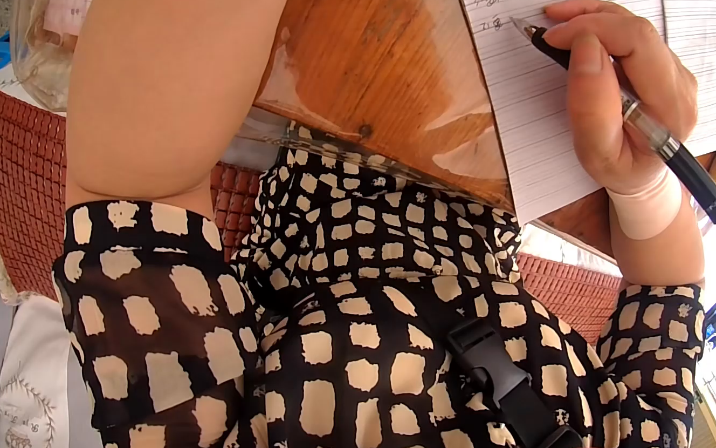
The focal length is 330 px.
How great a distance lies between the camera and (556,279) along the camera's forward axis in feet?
2.04

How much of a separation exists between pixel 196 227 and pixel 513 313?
200mm

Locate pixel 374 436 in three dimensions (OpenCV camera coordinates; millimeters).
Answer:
(5, 107, 142)

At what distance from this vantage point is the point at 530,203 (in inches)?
7.94

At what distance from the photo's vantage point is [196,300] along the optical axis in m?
0.13

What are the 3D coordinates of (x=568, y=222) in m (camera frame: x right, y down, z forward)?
(0.162, -0.001, 0.220)

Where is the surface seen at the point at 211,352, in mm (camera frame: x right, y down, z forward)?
(-64, 54, 124)

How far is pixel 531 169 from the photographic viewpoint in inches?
7.29

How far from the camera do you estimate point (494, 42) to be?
137mm

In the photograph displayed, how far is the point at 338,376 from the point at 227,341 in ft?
0.19

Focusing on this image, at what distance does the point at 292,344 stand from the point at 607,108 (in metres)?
0.18

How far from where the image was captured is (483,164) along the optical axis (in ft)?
0.61

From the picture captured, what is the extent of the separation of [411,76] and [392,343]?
5.53 inches

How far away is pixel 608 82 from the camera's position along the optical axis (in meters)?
0.09

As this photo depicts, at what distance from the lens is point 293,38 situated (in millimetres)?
138

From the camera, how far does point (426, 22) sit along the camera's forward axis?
0.441 ft

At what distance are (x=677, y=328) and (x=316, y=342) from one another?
0.27 metres

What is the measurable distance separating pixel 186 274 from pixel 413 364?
0.418 feet
